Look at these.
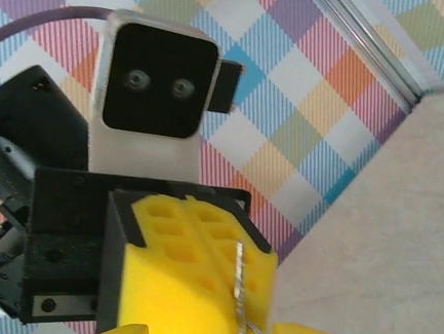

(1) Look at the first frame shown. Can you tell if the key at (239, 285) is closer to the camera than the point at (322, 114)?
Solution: yes
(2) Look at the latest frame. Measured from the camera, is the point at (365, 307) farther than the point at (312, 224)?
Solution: no
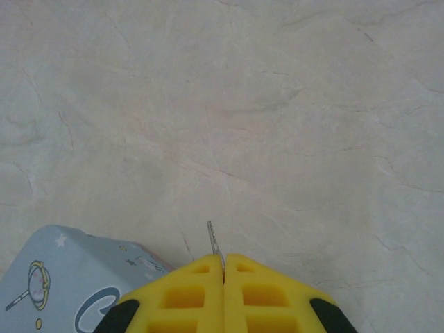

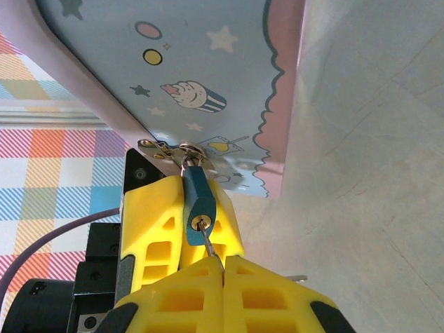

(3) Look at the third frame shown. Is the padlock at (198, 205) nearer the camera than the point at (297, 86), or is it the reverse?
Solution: the padlock at (198, 205)
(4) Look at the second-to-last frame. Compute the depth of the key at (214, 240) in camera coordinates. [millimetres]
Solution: 183 millimeters
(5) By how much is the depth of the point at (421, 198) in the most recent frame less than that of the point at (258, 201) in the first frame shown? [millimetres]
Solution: 694 millimeters
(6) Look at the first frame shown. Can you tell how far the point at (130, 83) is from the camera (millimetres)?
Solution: 153 millimeters
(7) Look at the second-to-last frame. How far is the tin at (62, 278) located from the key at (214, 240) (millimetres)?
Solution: 94 millimeters
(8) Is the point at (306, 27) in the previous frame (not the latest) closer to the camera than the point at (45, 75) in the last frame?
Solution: yes
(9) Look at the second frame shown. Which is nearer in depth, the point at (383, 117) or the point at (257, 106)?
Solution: the point at (383, 117)
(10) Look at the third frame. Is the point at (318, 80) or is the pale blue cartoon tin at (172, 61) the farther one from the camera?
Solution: the point at (318, 80)
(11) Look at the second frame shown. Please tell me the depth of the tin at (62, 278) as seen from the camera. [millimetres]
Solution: 113 millimeters
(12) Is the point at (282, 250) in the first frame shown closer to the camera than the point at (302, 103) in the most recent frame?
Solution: no
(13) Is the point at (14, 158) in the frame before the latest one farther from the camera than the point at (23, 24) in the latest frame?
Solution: yes
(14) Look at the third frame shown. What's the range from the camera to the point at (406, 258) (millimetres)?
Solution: 128 millimeters
